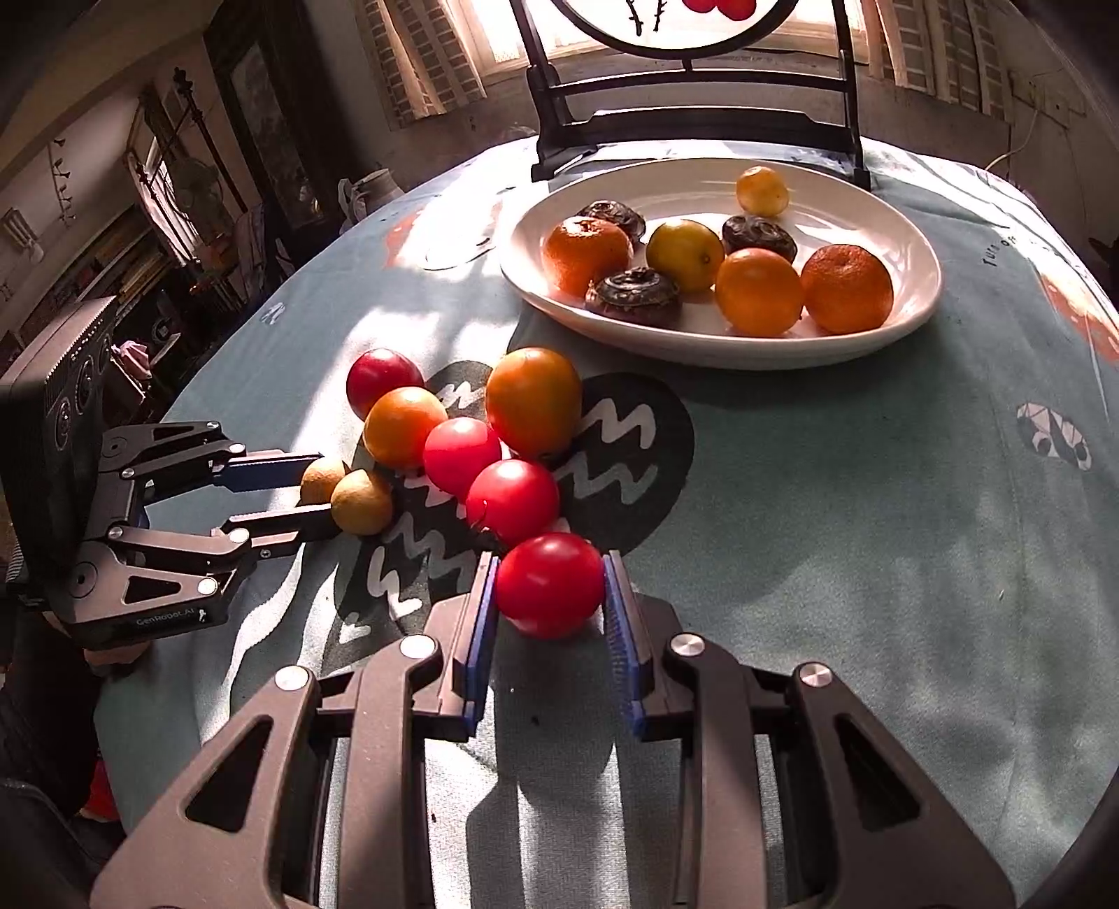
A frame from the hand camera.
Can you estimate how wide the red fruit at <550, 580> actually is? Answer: Probably around 3.0 cm.
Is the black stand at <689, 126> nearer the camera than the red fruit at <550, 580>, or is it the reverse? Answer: That would be the red fruit.
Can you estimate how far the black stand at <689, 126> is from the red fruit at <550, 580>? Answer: Roughly 47.8 cm in a straight line.
